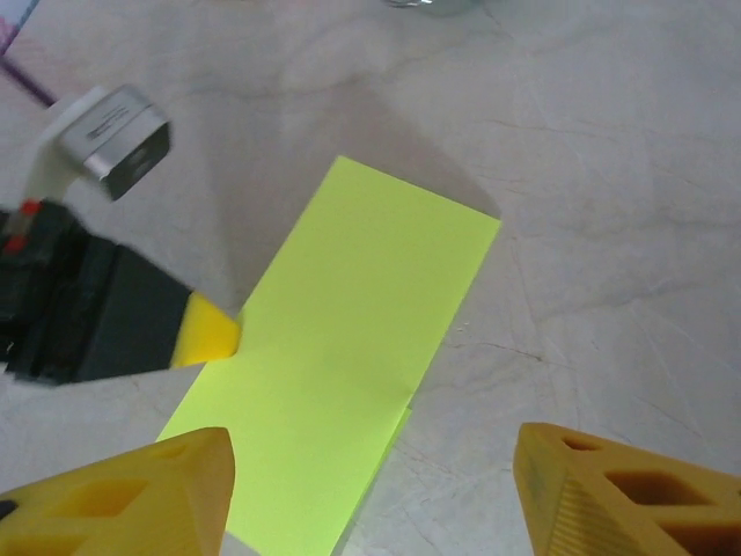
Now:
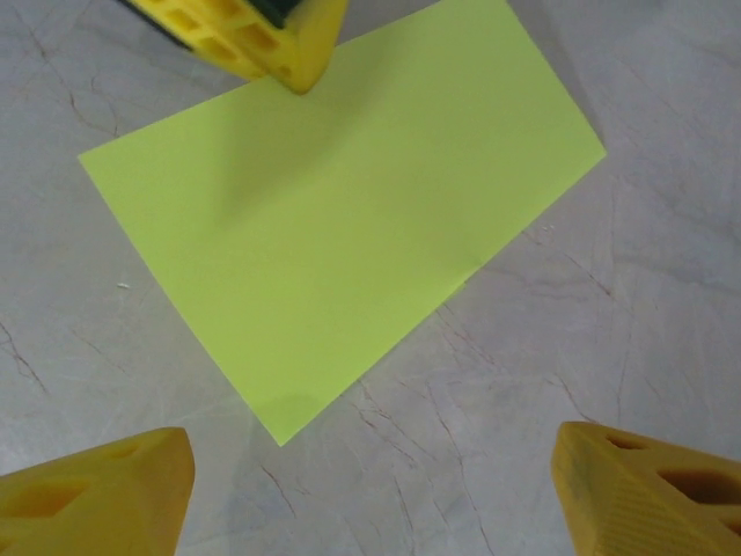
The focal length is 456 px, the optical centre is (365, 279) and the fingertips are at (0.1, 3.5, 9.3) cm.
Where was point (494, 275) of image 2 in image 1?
[429, 393]
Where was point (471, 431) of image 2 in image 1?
[451, 538]
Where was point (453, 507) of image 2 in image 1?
out of view
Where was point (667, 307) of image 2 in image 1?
[610, 341]
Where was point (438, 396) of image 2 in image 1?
[415, 517]
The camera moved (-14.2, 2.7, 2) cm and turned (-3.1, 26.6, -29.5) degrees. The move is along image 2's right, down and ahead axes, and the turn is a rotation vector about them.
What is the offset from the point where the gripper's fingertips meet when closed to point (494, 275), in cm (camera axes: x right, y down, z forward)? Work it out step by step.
Match in image 1: (429, 393)
Lens distortion: small
Without the rotation = (429, 393) rotated by (3.1, -26.6, 29.5) degrees = (158, 336)
Parallax in x = 158 - 494 = -336 px
Pixels from centre = 158 - 365 = -207 px
Depth = (focal length · move right - pixels from centre · move ahead) / parallax = (456 · (-14.2) - (-207) · 2) / (-336) = (-6475.2 - (-414)) / (-336) = -6061.2 / (-336) = 18.0 cm
Right of the camera = (x - centre x) · depth / focal length = (494 - 365) · 18.0 / 456 = 5.1 cm
Down from the camera = (y - centre y) · depth / focal length = (275 - 279) · 18.0 / 456 = -0.2 cm
From the fingertips = (right, down, depth) - fingertips = (5.1, -0.2, 18.0) - (0.1, 3.5, 9.3) = (5.0, -3.7, 8.7) cm
Between the fingers? no
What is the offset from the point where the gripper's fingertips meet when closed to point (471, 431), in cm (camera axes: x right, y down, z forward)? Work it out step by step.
Match in image 1: (451, 538)
Lens distortion: small
Without the rotation = (451, 538) rotated by (3.1, -26.6, 29.5) degrees = (101, 481)
Parallax in x = 101 - 471 = -370 px
Pixels from centre = 101 - 365 = -264 px
Depth = (focal length · move right - pixels from centre · move ahead) / parallax = (456 · (-14.2) - (-264) · 2) / (-370) = (-6475.2 - (-528)) / (-370) = -5947.2 / (-370) = 16.1 cm
Right of the camera = (x - centre x) · depth / focal length = (471 - 365) · 16.1 / 456 = 3.7 cm
Down from the camera = (y - centre y) · depth / focal length = (431 - 279) · 16.1 / 456 = 5.4 cm
From the fingertips = (right, down, depth) - fingertips = (3.7, 5.4, 16.1) - (0.1, 3.5, 9.3) = (3.6, 1.9, 6.8) cm
Between the fingers? no
